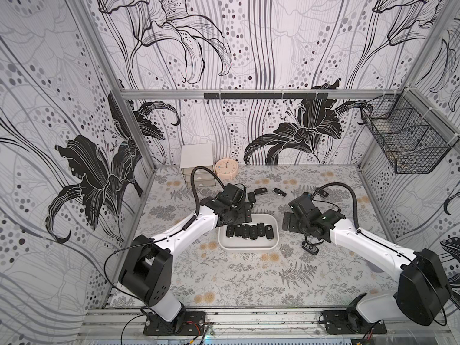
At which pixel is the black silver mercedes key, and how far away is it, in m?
(277, 190), 1.110 m
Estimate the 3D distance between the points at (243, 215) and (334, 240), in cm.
33.1
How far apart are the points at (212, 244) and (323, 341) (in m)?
0.517
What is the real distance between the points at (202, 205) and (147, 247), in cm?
18.2
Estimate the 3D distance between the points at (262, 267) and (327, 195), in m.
0.493
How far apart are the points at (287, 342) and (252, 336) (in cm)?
11.3
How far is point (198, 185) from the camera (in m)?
1.108
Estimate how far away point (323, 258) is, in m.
0.899
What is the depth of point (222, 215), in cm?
62.5
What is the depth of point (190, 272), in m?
0.868
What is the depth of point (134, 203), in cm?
109.0
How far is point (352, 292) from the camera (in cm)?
81.4
